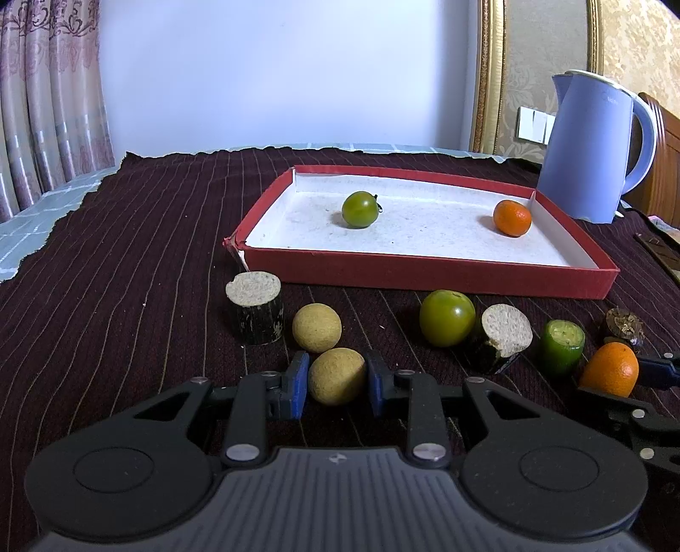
- Estimate the camera's range to the surface at (505, 277). Give it in millimetres.
- 204 mm
- Which sits closer to the camera, the surface at (197, 361) or the surface at (449, 100), in this frame?
- the surface at (197, 361)
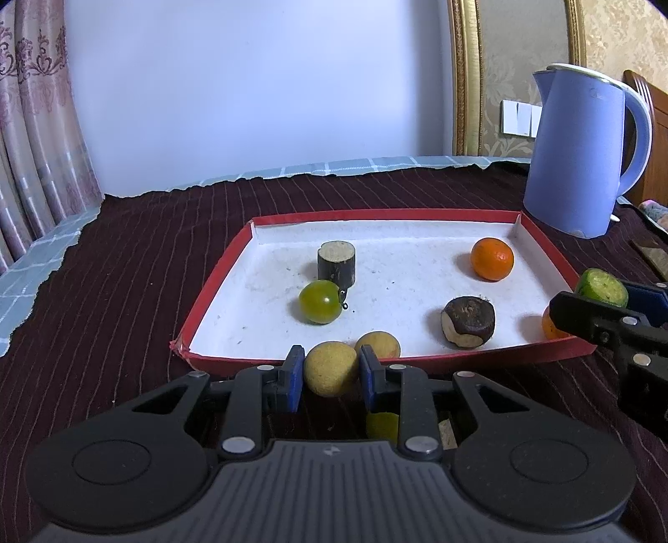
- Estimate the camera's range to the surface at (259, 341). Give it in millimetres.
- 234 mm
- Which sits closer to the camera, the surface at (199, 285) or the surface at (283, 96), in this frame?
- the surface at (199, 285)
